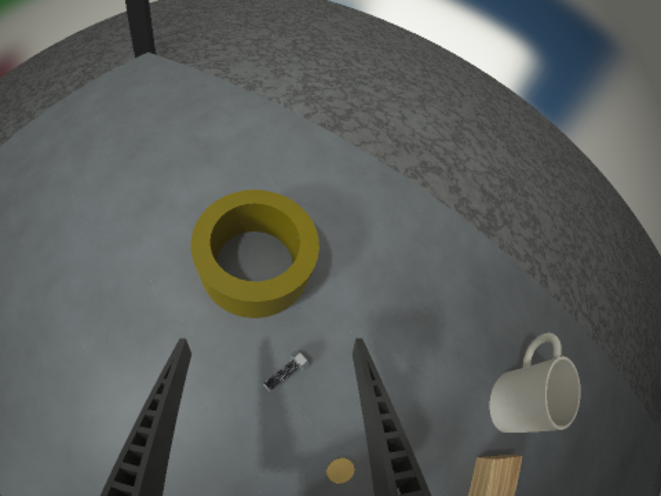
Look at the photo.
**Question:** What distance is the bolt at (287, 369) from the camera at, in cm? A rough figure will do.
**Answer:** 22 centimeters

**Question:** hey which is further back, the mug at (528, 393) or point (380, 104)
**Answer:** Point (380, 104)

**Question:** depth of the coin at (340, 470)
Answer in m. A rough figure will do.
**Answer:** 0.20 meters

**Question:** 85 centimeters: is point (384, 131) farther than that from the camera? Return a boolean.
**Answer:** True

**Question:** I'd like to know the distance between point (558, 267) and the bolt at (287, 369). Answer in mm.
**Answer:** 2042 millimeters

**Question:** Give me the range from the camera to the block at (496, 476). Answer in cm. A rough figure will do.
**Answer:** 20 centimeters

